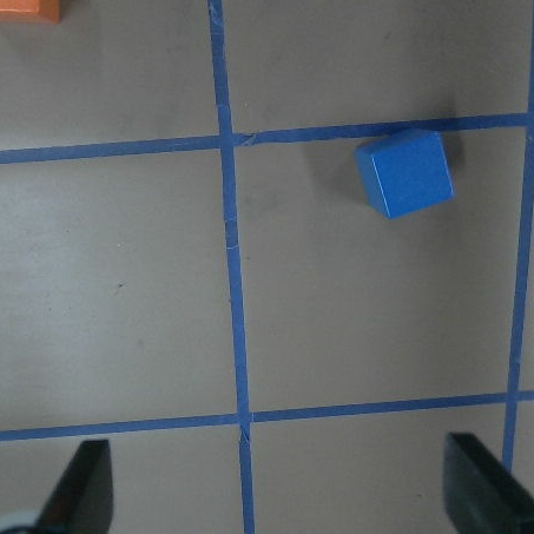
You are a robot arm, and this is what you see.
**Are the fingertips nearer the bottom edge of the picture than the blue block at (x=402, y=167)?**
Yes.

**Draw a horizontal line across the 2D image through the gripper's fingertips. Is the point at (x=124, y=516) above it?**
No.

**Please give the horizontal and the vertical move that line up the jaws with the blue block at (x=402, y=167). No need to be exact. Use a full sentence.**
You point straight at the blue block at (x=402, y=167) after moving 4 inches right and 4 inches up.

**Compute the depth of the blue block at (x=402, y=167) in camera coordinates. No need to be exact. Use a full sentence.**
Along the camera's viewing axis, the blue block at (x=402, y=167) is 15 inches out.

